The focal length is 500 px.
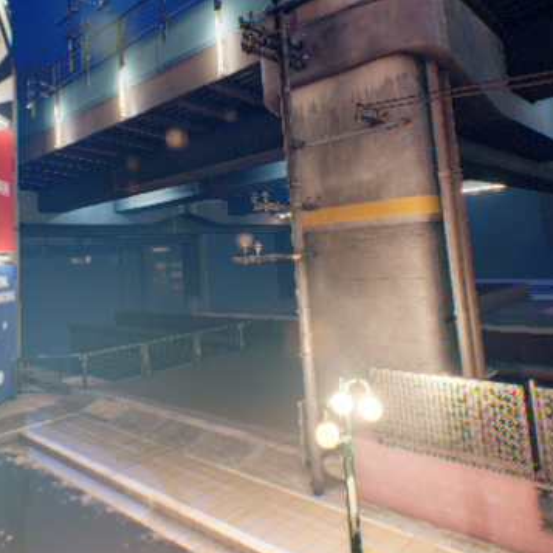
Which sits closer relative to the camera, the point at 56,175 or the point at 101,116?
the point at 101,116

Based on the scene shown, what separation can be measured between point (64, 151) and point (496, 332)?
739 inches

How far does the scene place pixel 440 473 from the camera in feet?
27.3

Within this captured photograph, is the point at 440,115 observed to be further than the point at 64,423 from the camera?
No

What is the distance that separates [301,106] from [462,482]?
7604mm

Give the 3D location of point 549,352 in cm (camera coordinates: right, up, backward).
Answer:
(836, -212, -1728)

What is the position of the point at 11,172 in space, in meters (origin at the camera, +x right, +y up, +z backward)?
(-9.42, 3.70, -16.25)

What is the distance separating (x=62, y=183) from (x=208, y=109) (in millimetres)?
14308

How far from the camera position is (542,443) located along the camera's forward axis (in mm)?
7237

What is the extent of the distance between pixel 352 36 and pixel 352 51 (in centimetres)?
32

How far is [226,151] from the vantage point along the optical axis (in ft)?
59.9

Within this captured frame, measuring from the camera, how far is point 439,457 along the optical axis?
807cm

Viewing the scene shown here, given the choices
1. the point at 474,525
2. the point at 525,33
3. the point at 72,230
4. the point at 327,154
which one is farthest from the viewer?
the point at 72,230

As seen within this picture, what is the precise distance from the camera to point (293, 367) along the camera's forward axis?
18.5 metres

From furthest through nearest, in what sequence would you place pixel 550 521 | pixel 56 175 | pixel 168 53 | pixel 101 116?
pixel 56 175, pixel 101 116, pixel 168 53, pixel 550 521

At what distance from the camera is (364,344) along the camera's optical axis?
10.6m

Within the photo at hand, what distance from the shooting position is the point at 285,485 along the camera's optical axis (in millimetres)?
9825

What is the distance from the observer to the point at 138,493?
32.0 ft

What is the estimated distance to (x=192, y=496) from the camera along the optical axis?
9478 mm

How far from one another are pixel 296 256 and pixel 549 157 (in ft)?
46.4

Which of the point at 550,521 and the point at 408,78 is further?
the point at 408,78

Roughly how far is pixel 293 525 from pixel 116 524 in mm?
3037

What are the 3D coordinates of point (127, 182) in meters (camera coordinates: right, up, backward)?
(-7.11, 4.57, -22.53)
